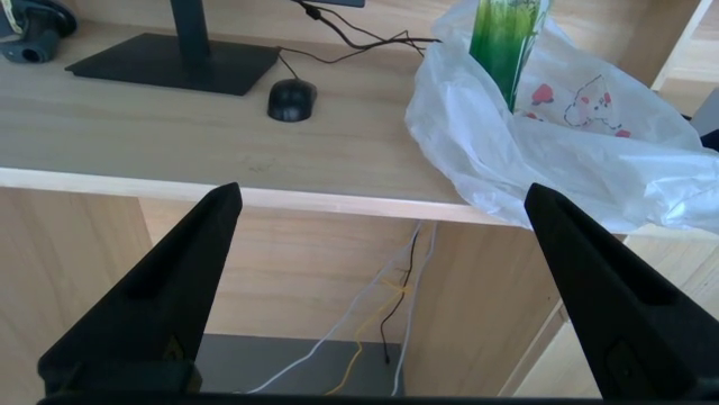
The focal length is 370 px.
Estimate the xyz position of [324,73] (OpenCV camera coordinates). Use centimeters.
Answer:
(-4.7, -19.4, 50.7)

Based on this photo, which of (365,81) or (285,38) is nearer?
(365,81)

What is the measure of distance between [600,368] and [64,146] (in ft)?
1.303

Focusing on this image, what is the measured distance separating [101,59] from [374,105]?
342 millimetres

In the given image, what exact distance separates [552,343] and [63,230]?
2.366 ft

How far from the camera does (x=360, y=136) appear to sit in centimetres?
37.2

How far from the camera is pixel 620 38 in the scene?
648mm

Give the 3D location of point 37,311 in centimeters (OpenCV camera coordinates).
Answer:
(-49.5, 14.9, 56.4)

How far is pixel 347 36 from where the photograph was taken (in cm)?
63.8

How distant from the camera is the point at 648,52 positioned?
2.089 feet

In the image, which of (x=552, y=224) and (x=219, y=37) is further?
(x=219, y=37)

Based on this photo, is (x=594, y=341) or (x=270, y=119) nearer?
(x=594, y=341)

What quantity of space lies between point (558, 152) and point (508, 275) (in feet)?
0.946

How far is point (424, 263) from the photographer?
0.856 metres

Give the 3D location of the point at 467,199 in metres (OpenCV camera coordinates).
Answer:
(0.082, -0.010, 0.272)

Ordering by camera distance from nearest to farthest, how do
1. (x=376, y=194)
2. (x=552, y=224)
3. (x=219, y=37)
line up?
(x=552, y=224)
(x=376, y=194)
(x=219, y=37)

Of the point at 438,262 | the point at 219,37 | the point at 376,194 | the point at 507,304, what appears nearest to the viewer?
the point at 376,194

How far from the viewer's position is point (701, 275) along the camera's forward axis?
33.5 cm

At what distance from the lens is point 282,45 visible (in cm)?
60.5

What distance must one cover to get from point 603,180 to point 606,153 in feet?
0.053

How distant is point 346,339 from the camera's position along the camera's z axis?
3.574ft

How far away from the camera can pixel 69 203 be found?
1.927 ft

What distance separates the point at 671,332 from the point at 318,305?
3.258 ft
